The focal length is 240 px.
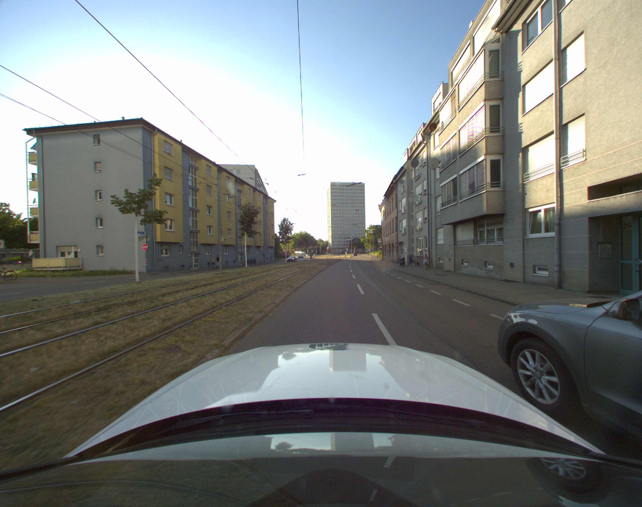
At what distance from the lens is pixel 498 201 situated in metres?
12.0

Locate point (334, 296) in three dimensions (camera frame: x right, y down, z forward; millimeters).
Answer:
(327, 1579, 8727)

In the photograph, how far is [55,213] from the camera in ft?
82.0

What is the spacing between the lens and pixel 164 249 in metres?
26.6

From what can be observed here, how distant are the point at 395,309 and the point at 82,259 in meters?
32.5

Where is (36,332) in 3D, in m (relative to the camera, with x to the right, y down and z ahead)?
(-5.12, 1.41, 4.25)

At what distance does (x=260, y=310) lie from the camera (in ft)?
19.8

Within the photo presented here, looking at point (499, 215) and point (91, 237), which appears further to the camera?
point (91, 237)

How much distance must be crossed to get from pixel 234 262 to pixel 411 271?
31401 mm

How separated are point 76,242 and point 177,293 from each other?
85.2 feet

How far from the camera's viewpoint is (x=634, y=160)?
21.9ft

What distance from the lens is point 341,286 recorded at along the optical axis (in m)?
11.4

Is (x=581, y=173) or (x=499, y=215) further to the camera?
(x=499, y=215)

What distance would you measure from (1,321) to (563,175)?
16.5m

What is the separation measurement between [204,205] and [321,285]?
2746 cm

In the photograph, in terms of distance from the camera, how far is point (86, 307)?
637cm

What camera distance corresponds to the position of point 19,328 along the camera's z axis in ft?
14.6

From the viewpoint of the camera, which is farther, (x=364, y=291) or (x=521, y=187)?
(x=521, y=187)

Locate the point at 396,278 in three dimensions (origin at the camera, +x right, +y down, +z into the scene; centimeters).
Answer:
(440, 163, 1490)

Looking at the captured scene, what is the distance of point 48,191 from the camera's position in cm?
2514

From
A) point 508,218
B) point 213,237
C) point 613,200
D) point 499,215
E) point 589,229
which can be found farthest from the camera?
point 213,237

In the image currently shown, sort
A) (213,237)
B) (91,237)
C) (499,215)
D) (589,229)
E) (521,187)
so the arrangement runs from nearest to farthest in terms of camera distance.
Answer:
(589,229) < (521,187) < (499,215) < (91,237) < (213,237)

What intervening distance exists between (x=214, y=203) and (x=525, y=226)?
115 ft
